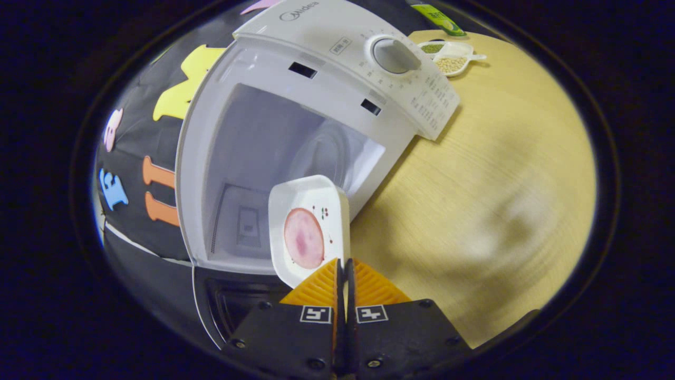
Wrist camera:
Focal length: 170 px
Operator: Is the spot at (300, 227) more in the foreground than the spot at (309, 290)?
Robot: no
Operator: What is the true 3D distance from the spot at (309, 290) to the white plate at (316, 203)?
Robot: 11.1 cm
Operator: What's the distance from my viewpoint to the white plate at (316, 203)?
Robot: 18.5 cm
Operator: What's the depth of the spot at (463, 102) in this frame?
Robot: 16.2 cm
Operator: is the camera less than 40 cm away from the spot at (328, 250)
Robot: yes
